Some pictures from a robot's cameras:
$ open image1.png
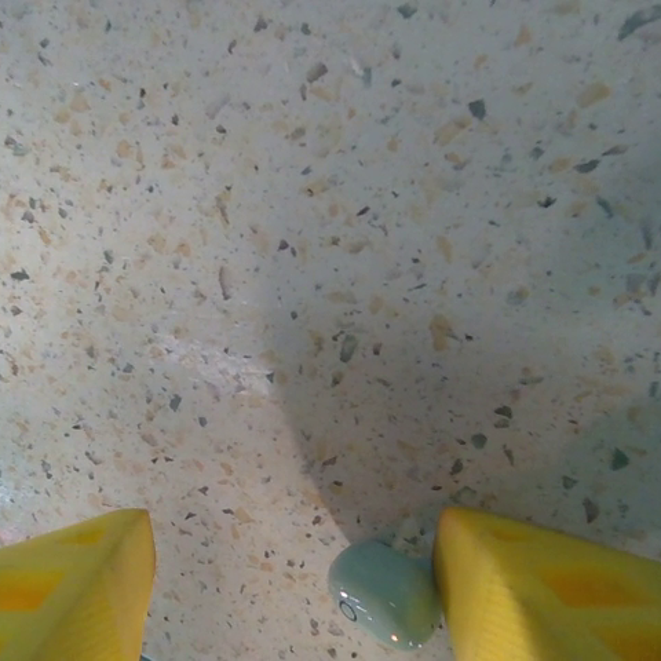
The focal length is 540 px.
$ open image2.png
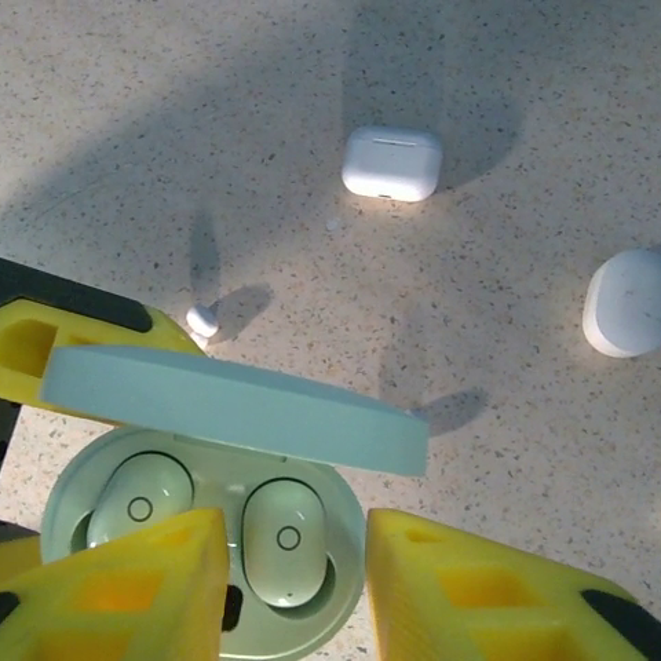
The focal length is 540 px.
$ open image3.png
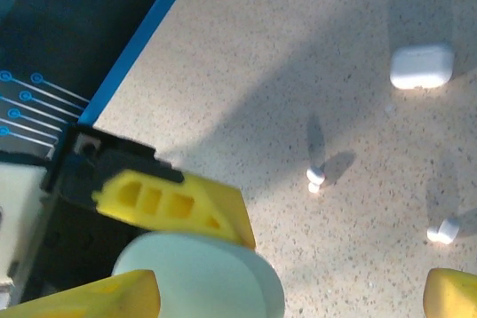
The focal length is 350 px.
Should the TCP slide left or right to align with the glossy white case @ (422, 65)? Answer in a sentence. To grasp the glossy white case @ (422, 65), the jaws have to slide right.
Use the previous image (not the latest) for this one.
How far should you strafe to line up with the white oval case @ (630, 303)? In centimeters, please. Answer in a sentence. To be in line with the white oval case @ (630, 303), the fingertips should slide 18.1 cm to the right.
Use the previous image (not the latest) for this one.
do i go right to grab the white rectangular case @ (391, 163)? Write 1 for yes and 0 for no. 1
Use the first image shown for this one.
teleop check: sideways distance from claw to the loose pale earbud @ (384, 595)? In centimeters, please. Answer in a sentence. The left-right offset of the loose pale earbud @ (384, 595) with respect to the end effector is 1.6 cm to the right.
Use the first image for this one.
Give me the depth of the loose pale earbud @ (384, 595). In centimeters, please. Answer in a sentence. The depth at the loose pale earbud @ (384, 595) is 9.6 cm.
